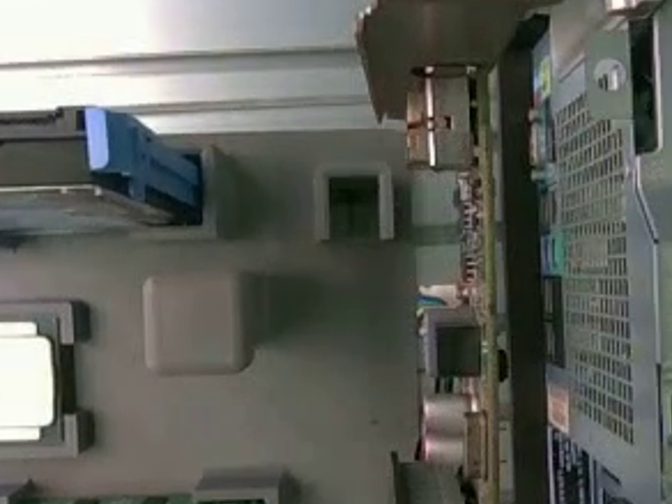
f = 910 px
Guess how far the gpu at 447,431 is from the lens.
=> 15.0 centimetres
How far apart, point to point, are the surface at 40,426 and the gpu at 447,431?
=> 27.9 centimetres
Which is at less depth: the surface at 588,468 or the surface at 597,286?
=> the surface at 597,286
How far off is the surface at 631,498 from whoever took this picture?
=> 25.9 centimetres
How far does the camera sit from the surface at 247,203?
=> 40.0 centimetres
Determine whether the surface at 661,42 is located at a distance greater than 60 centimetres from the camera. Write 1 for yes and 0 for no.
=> 0
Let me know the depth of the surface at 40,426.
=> 38.6 centimetres
